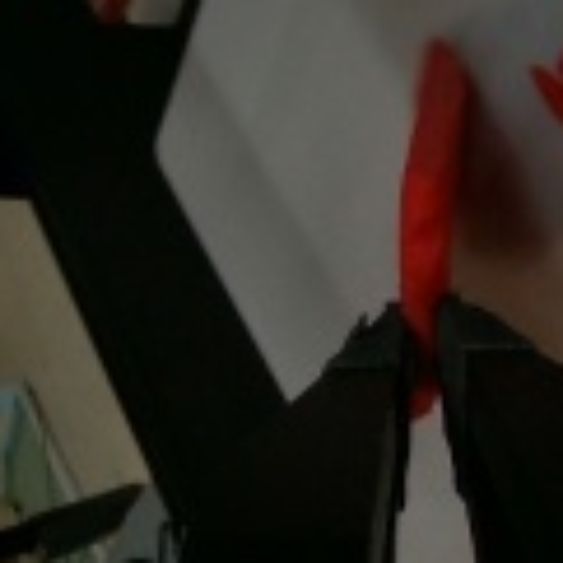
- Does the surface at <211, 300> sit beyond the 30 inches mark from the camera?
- no
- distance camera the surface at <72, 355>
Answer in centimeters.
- 229.9 centimeters.
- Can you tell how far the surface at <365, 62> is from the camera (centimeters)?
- It's roughly 25.2 centimeters from the lens.
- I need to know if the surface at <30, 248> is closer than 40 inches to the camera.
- no
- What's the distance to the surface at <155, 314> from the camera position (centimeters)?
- Roughly 37.6 centimeters.
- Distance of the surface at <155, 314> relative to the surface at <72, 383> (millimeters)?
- My estimate is 2035 millimeters.
